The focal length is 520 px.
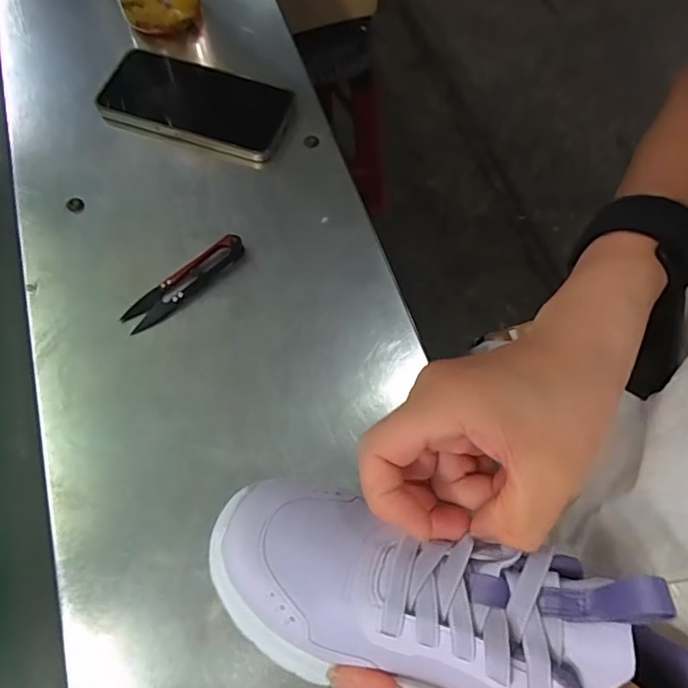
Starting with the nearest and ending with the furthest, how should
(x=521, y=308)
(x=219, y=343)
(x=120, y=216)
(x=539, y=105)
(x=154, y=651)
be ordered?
(x=154, y=651) → (x=219, y=343) → (x=120, y=216) → (x=521, y=308) → (x=539, y=105)

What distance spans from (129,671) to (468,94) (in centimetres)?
137.5

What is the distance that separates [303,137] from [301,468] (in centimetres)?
27.8

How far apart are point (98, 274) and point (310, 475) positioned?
8.61 inches

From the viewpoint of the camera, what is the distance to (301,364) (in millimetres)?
373

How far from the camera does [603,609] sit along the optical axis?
0.185 metres

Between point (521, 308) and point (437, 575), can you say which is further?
point (521, 308)

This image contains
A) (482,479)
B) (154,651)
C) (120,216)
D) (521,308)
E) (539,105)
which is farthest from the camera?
(539,105)

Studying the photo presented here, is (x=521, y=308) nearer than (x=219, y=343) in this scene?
No

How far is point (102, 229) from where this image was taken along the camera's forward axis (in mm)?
407

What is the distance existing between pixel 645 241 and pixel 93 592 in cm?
35.1

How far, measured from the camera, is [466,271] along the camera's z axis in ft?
3.905

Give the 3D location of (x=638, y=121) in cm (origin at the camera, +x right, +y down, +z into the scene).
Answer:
(75.8, -57.3, 133.2)

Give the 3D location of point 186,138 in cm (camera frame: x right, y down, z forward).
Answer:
(-13.2, -17.1, 43.1)

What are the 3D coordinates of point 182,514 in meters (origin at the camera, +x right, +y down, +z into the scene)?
(-0.102, 0.107, 0.325)

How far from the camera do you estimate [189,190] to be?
41.8cm

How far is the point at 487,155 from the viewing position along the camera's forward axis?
1.287 metres

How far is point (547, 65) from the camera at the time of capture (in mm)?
1247

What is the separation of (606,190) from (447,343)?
1.905ft

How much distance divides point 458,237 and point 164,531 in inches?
41.23

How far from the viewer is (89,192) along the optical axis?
0.423 meters

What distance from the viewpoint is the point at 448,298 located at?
116.3cm

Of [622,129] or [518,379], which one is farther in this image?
[622,129]
